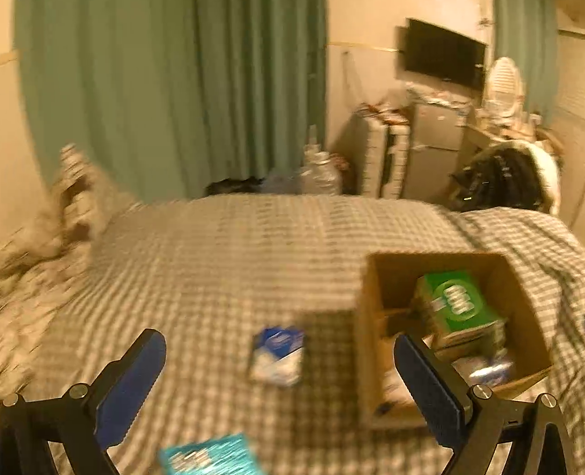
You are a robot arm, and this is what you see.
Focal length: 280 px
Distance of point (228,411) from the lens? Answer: ~0.27 meters.
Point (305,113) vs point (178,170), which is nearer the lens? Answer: Point (178,170).
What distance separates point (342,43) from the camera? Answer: ~1.64 meters.
